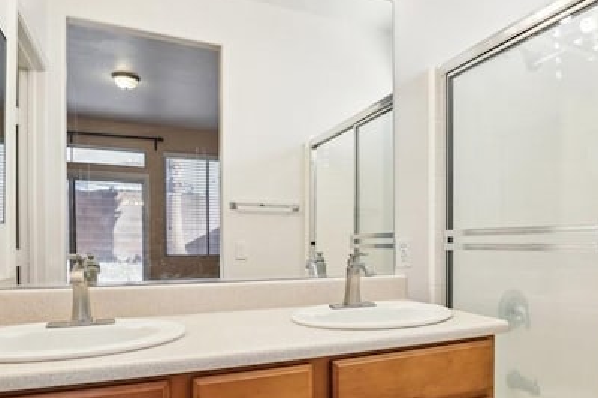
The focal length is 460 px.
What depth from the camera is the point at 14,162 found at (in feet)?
5.00

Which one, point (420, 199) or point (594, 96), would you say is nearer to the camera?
point (594, 96)

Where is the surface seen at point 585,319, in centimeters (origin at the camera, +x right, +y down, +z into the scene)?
(101, 42, 149)

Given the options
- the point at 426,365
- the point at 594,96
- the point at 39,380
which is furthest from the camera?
the point at 594,96

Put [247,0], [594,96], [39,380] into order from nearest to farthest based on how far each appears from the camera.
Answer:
[39,380]
[594,96]
[247,0]

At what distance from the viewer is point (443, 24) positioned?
6.84ft

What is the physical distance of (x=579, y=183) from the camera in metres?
1.53

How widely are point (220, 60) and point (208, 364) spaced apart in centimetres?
115

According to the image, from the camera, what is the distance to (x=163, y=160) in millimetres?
1638

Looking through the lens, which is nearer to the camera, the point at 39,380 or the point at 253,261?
the point at 39,380

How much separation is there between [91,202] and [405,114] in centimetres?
126

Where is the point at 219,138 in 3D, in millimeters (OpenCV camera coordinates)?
(-277, -211, 1722)

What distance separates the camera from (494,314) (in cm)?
180

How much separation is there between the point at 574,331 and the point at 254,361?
1.22 metres

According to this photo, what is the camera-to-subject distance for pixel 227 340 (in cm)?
113

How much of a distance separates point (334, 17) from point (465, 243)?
1071 millimetres

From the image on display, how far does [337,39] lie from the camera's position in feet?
6.35

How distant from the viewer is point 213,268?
1654 mm

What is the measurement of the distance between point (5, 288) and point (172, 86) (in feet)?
2.66

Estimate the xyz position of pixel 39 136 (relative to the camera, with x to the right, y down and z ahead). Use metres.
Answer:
(-0.79, -0.18, 1.56)

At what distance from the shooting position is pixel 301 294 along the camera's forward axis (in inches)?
67.3

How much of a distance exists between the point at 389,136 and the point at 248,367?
1265 mm
